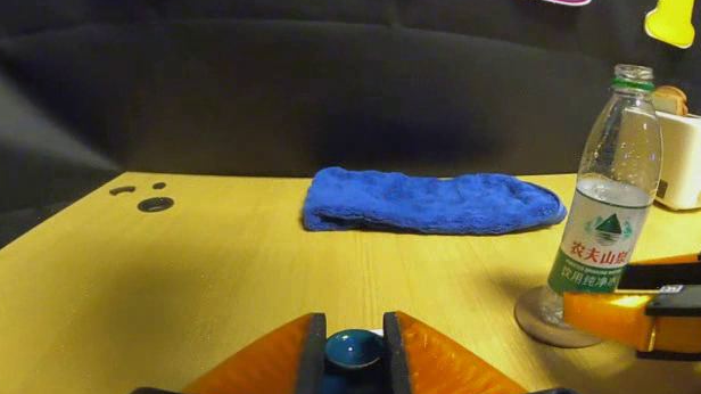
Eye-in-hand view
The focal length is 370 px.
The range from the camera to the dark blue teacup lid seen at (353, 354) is 12.4 cm.
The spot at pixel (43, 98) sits 41.5 cm from the camera.
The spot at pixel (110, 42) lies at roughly 37.9 cm from the camera.
